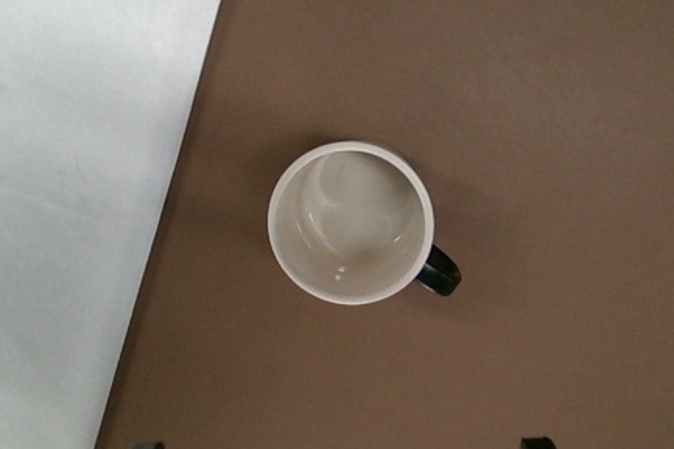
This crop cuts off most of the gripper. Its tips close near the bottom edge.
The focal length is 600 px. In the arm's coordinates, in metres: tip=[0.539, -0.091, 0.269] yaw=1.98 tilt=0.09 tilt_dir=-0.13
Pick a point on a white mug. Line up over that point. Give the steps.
White mug: at (351, 223)
Spot straight below the gripper: (382, 240)
Gap right in the picture ~ -0.022 m
Gap up in the picture ~ 0.012 m
Picture right, in the arm's axes = (cos(yaw), sin(yaw)) = (cos(1.98), sin(1.98)) = (-0.398, 0.917)
Picture up, in the arm's axes = (-sin(yaw), cos(yaw)) = (-0.917, -0.398)
Move = gap right * picture right + gap up * picture up = -0.022 * (-0.398, 0.917) + 0.012 * (-0.917, -0.398) = (-0.002, -0.025) m
New position = tip + move = (0.539, -0.091) + (-0.002, -0.025) = (0.537, -0.116) m
Length of the move = sqrt((-0.002)**2 + (-0.025)**2) = 0.025 m
Already lined up (within 0.02 m)? 0.025 >= 0.02, so no
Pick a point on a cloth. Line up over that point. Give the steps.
Cloth: at (24, 164)
Spot straight below the gripper: (382, 240)
Gap right in the picture ~ -0.254 m
Gap up in the picture ~ 0.057 m
Picture right, in the arm's axes = (cos(yaw), sin(yaw)) = (cos(1.98), sin(1.98)) = (-0.398, 0.917)
Picture up, in the arm's axes = (-sin(yaw), cos(yaw)) = (-0.917, -0.398)
Move = gap right * picture right + gap up * picture up = -0.254 * (-0.398, 0.917) + 0.057 * (-0.917, -0.398) = (0.049, -0.256) m
New position = tip + move = (0.539, -0.091) + (0.049, -0.256) = (0.588, -0.347) m
Length of the move = sqrt(0.049**2 + (-0.256)**2) = 0.261 m
Already lined up (within 0.02 m)? 0.261 >= 0.02, so no
